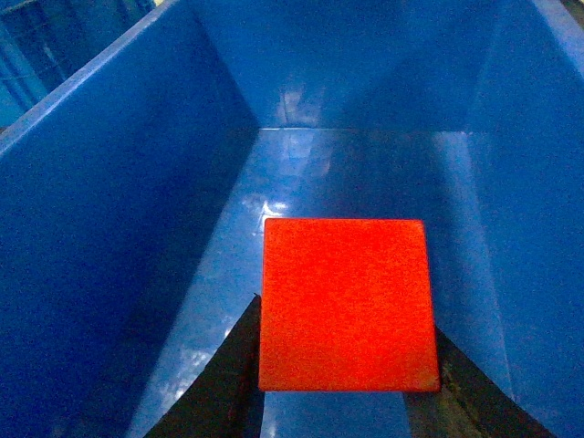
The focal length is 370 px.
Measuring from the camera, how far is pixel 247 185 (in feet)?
1.389

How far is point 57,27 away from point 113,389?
551 millimetres

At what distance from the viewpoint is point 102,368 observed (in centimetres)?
29.3

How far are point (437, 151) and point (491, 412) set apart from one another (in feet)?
1.318

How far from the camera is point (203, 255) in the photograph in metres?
0.361

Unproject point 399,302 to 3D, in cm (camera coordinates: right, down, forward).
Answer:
(2.0, 1.5, 7.5)

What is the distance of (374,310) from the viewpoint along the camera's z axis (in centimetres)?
7.5

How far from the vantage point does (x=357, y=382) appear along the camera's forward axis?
7.1cm

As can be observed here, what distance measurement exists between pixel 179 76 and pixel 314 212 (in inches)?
7.87

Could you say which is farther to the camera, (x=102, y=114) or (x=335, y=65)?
(x=335, y=65)

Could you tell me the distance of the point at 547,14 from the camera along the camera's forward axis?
0.842ft

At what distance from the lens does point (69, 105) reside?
251 millimetres

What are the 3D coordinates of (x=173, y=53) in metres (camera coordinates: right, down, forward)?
(-0.128, -0.177, 0.367)

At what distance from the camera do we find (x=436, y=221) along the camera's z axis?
0.359 m

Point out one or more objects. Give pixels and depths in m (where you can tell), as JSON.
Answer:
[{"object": "large blue crate", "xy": [110, 202]}, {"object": "magnetic block", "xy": [346, 306], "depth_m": 0.075}]

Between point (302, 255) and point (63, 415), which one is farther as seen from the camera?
point (63, 415)

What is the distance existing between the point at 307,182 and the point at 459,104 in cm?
19.5

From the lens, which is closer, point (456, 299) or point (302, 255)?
point (302, 255)
